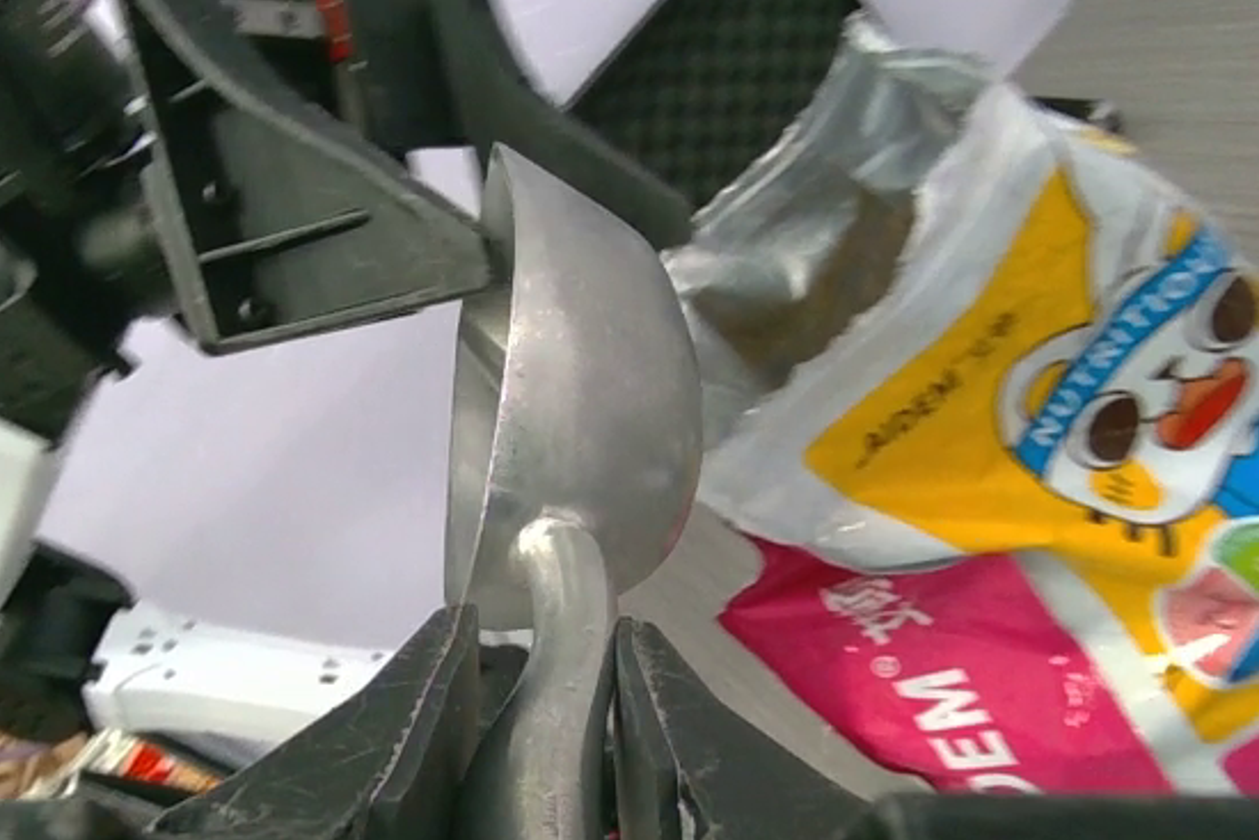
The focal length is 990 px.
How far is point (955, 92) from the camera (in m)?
0.341
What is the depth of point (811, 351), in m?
0.412
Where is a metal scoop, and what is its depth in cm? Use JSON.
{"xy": [577, 392], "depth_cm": 17.0}
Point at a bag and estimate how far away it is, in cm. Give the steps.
Location: (1049, 461)
Endpoints: (840, 729), (1226, 234)
Span in the image = sqrt((1226 - 840)^2 + (729 - 234)^2) = 628 px
Real span: about 20.0 cm
Distance = focal length * real span / span in the image = 990 * 20.0 / 628 = 31.5 cm
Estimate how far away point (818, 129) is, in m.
0.378
